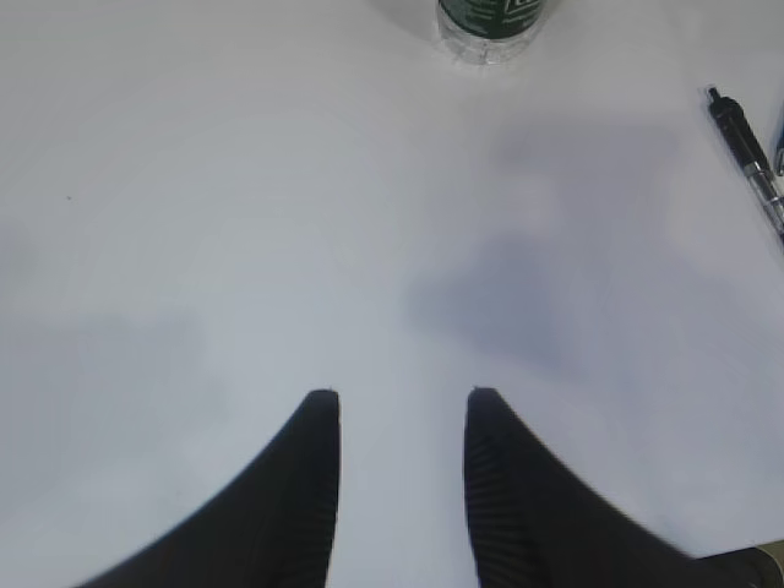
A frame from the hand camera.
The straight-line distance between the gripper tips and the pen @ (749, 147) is 321 millimetres.
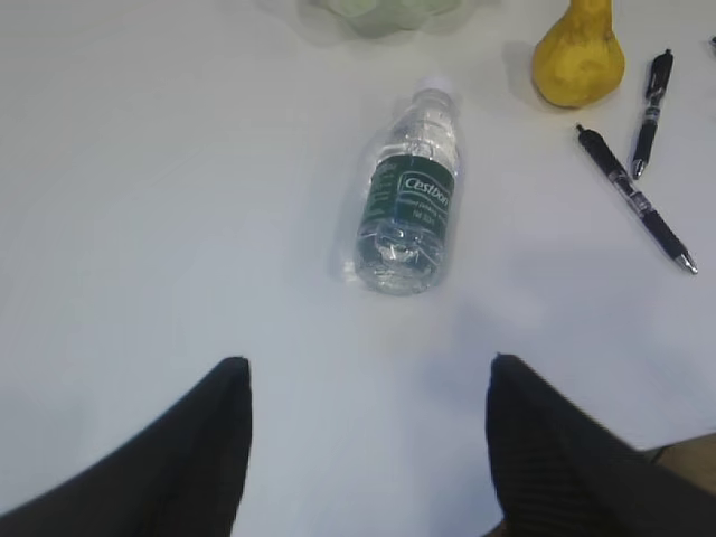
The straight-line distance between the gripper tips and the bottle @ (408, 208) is 253 millimetres.
